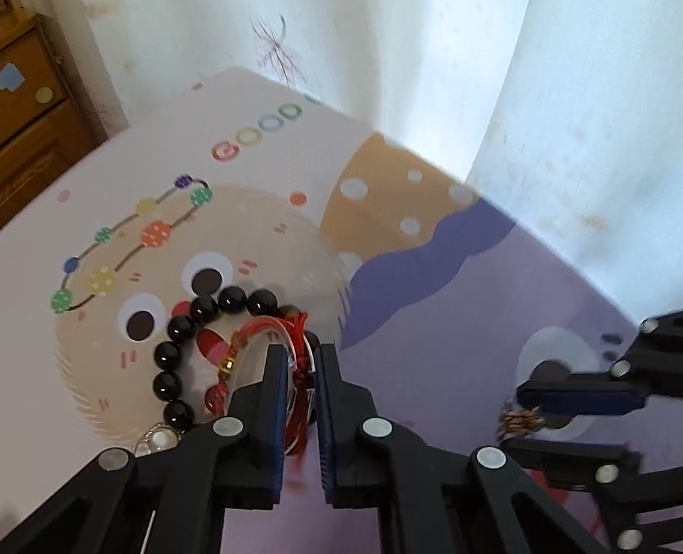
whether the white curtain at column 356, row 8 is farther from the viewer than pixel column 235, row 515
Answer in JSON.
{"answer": true}
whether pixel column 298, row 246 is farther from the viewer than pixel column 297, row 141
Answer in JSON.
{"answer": false}
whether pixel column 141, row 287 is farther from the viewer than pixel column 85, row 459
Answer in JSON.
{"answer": true}
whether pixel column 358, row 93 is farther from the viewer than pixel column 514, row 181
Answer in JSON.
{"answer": true}
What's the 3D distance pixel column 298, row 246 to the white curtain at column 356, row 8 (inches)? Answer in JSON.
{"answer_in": 6.0}
